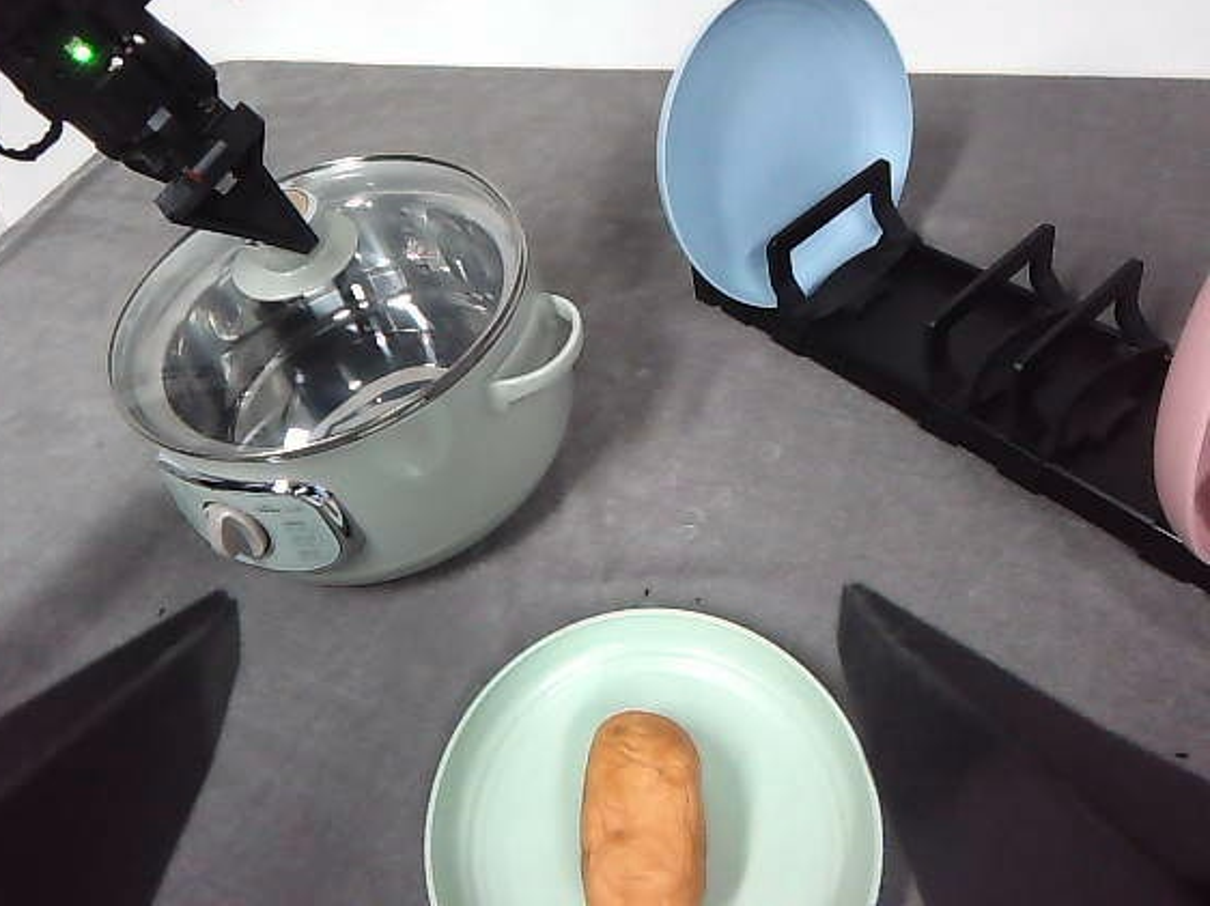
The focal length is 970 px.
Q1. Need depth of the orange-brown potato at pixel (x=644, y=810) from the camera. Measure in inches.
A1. ~15.9 in.

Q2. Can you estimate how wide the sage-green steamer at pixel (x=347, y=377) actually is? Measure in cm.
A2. ~22.8 cm.

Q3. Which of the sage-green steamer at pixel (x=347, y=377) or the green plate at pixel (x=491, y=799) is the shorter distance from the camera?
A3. The green plate.

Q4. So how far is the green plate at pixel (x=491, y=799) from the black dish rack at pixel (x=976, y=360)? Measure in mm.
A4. ~363 mm.

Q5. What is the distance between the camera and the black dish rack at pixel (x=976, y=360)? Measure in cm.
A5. ~56.9 cm.

